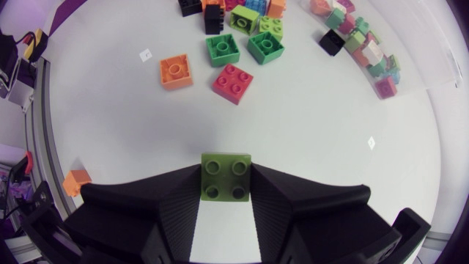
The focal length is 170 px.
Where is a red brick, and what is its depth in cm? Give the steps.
Location: (234, 81)
Endpoints: (219, 75), (244, 90)
Size in pixels = √((244 - 219)² + (90 - 75)²) = 29 px
Actual size ≈ 3.0 cm
Depth = focal length · actual size / size in pixels = 170 · 3.0 / 29 = 17.6 cm
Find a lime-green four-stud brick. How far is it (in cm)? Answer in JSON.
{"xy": [225, 174], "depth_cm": 9.7}
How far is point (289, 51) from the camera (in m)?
0.200
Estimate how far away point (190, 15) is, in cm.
20.8
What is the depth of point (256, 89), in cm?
18.6
